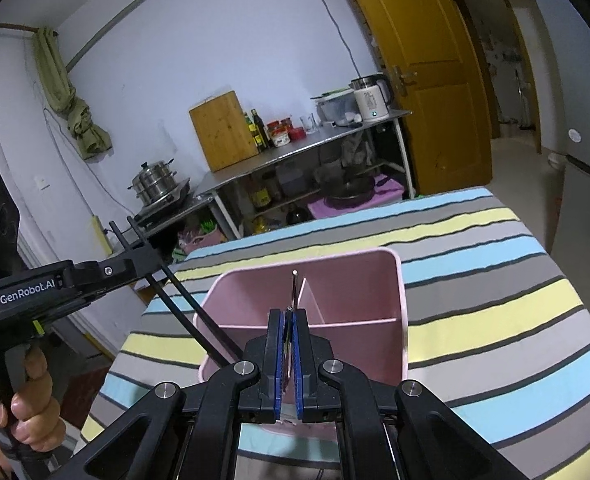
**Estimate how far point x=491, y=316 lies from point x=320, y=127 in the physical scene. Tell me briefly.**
~149.5 cm

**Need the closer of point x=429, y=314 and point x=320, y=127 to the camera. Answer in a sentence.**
Point x=429, y=314 is nearer the lens.

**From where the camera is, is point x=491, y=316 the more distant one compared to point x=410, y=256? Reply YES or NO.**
NO.

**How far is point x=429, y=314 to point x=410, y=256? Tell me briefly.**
Looks like 10.6 cm.

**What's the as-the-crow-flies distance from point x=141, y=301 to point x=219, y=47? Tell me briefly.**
About 164.9 cm.

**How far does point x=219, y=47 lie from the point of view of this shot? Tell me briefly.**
117.6 cm from the camera.

